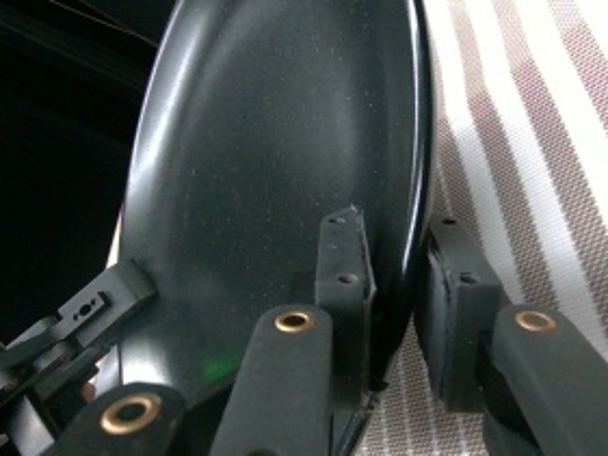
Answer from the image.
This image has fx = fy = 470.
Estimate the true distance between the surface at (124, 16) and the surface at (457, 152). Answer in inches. 73.0 inches
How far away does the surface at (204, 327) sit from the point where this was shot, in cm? 20.6 centimetres
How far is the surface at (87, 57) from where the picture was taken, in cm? 169.3 centimetres
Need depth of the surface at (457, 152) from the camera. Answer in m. 0.211 metres
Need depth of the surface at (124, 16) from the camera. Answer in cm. 175.3 centimetres
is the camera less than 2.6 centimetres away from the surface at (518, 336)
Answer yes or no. No
